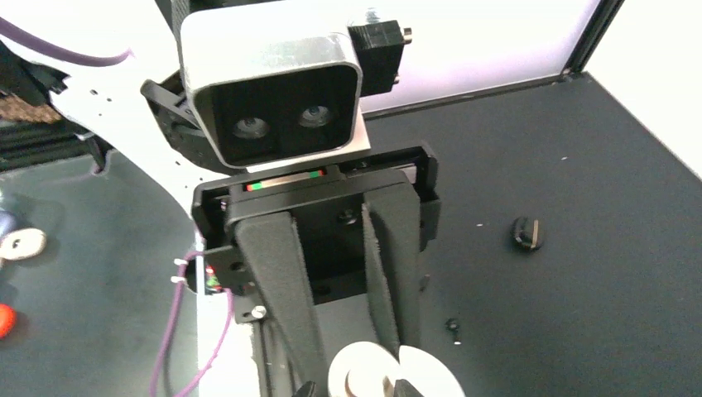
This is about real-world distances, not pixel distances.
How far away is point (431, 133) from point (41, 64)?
0.57m

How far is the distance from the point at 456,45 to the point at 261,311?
1.973 ft

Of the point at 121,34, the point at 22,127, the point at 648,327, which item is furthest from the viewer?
the point at 22,127

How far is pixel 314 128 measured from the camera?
0.11 metres

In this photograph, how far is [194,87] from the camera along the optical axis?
0.08 metres

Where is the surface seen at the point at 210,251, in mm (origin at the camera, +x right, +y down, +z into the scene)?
(-54, 21, 141)

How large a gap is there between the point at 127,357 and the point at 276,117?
50.6 cm

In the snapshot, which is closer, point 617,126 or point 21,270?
point 21,270

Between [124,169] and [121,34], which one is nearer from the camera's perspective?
[121,34]

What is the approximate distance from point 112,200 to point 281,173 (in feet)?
1.96

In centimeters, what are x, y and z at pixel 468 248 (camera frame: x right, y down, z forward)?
(18.5, 7.4, 54.3)

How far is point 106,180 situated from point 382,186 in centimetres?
66.5

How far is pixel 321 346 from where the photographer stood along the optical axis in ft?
0.39

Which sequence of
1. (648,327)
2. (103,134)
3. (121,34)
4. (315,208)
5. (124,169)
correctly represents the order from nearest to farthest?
1. (315,208)
2. (121,34)
3. (103,134)
4. (648,327)
5. (124,169)

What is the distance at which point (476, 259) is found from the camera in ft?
1.75

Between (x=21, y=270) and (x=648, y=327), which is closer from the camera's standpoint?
(x=648, y=327)

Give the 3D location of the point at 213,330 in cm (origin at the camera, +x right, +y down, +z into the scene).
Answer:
(-17.9, 17.5, 47.8)

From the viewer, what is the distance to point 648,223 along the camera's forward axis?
22.07 inches

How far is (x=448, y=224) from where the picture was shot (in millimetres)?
568

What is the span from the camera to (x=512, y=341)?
1.528 ft

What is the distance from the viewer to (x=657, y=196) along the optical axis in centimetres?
59.1

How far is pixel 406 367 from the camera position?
10.5cm

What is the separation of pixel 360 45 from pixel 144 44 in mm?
240
